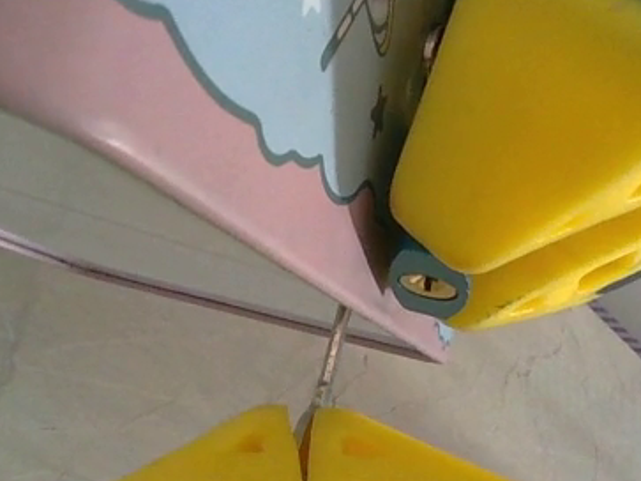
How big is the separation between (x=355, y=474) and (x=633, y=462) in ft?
1.38

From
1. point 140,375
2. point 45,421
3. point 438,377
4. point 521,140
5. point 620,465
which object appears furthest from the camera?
point 620,465

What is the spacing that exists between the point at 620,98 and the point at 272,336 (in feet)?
0.79

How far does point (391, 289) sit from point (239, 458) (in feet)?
0.12

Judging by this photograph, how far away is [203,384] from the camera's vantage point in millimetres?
257

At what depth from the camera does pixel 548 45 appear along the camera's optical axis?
74 mm

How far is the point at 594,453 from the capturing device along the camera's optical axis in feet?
1.35

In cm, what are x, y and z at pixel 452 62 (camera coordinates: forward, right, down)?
(8.0, 1.5, -2.1)

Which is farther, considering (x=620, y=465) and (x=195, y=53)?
(x=620, y=465)

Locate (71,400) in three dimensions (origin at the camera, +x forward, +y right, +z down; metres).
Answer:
(0.218, -0.078, 0.050)

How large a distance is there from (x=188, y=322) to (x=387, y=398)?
0.10 m

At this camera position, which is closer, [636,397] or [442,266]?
[442,266]

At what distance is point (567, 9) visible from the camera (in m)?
0.07

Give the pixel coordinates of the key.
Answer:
[325, 359]

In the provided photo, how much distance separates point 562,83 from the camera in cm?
7.4

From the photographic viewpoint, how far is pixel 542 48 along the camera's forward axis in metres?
0.07

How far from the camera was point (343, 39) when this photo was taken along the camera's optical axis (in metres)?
0.07

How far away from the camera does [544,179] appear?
77 millimetres
